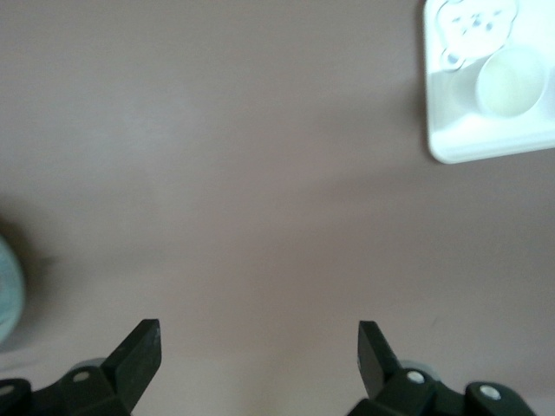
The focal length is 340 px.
1. Which is closest to the camera between the cup at (508, 81) and the tray at (486, 146)?
A) the tray
B) the cup
B
2. Estimate the extra distance from the camera to pixel (323, 278) compared with pixel (420, 376).
A) 31.3 in
B) 44.0 in
C) 22.2 in
D) 15.8 in
D
3. In this picture, how far from the camera is pixel (190, 194)?
A) 9.9 in
B) 18.3 in
B
4. What's the depth of pixel (486, 16) in this frame?
A) 4.5 in
B) 6.9 in
C) 10.6 in
D) 16.3 in
D
5. From where this photo was taken, how far away is pixel (499, 205)?
A) 29.8 in
B) 19.0 in
C) 46.8 in
B
6. Which is further into the scene, pixel (524, 180) or pixel (493, 62)?
A) pixel (524, 180)
B) pixel (493, 62)
A
7. Estimate the true distance between pixel (323, 278) and the cup at (508, 81).
A) 27.5 in
B) 56.8 in
C) 13.3 in
D) 117.4 in
C
